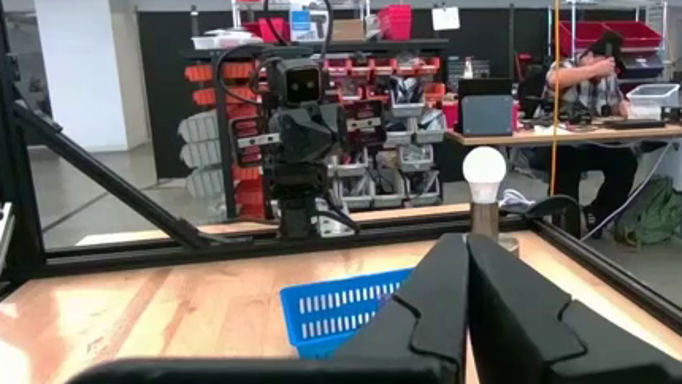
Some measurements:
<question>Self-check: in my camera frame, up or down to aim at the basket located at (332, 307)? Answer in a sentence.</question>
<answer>In this camera frame, the fingers aim at the basket located at (332, 307) once they move down.</answer>
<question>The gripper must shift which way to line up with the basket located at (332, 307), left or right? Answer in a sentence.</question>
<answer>To grasp the basket located at (332, 307), the jaws have to slide left.</answer>
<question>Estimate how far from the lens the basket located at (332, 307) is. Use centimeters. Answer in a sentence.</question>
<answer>The basket located at (332, 307) has a depth from the camera of 50.8cm.</answer>
